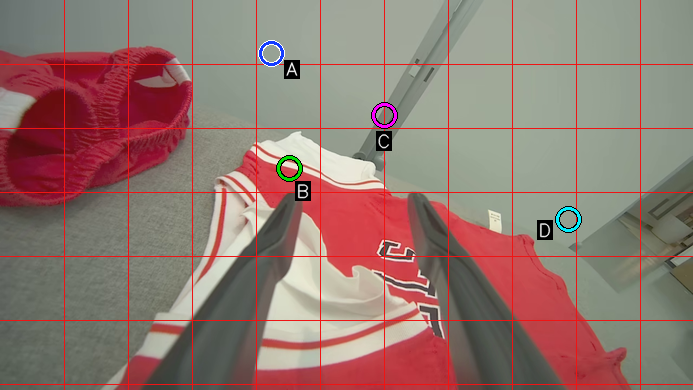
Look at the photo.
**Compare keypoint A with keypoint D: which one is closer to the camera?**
Keypoint A

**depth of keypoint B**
27.2 centimetres

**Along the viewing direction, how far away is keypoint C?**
67.0 centimetres

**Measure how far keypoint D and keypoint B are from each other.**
113.2 centimetres

